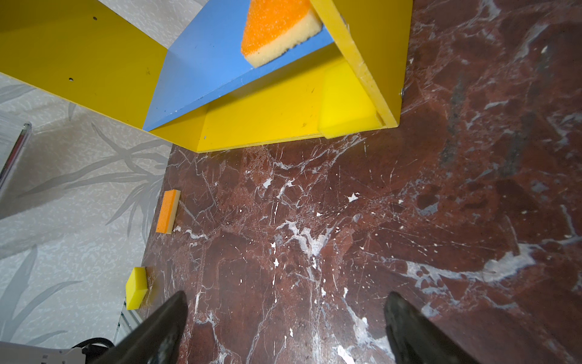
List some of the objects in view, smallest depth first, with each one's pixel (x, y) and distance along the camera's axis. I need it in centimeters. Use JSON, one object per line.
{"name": "orange sponge", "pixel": [272, 27], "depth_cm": 14.7}
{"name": "yellow block", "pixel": [372, 36], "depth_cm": 16.5}
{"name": "yellow block", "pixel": [346, 108], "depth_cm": 23.8}
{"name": "yellow and blue shelf", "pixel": [199, 94], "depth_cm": 27.3}
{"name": "yellow block", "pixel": [82, 52], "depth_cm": 39.6}
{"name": "orange sponge", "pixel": [166, 217], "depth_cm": 57.0}
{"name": "yellow block", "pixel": [136, 286], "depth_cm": 57.3}

